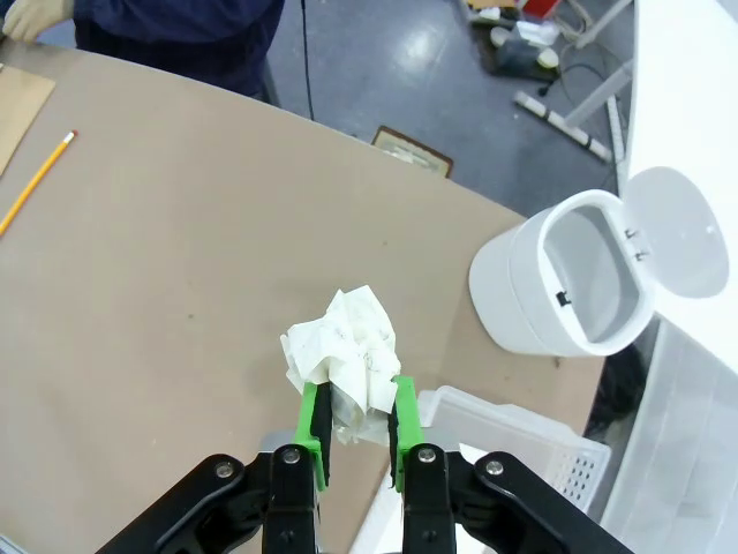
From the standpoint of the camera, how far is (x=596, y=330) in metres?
0.382

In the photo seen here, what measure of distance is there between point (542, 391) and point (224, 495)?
422 millimetres

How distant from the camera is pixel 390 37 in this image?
4.755ft

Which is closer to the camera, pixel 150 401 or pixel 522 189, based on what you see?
pixel 150 401

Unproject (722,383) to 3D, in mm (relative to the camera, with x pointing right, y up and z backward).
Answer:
(1224, -335, -1049)

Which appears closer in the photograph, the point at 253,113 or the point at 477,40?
the point at 253,113

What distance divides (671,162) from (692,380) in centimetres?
110.2

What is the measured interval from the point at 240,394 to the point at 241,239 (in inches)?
5.88

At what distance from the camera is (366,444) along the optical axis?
0.393m

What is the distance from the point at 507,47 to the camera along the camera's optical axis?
1.441 m

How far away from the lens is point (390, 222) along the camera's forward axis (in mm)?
425

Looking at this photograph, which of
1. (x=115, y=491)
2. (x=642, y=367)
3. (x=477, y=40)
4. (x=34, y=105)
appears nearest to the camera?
(x=115, y=491)

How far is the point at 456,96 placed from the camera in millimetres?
1470

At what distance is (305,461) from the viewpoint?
96 mm

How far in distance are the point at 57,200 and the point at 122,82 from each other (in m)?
0.156

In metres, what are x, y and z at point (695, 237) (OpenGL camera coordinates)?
(0.250, 0.038, -0.250)

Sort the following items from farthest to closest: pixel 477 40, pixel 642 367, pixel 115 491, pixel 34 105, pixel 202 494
1. pixel 477 40
2. pixel 642 367
3. pixel 34 105
4. pixel 115 491
5. pixel 202 494

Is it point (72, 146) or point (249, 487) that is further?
point (72, 146)

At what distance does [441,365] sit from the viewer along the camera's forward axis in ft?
1.366

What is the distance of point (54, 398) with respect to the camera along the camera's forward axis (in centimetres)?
33.8

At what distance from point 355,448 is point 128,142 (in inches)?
15.79

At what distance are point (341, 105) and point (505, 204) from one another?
68.5 centimetres

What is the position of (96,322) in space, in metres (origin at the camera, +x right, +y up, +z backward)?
(-0.274, -0.036, -0.358)
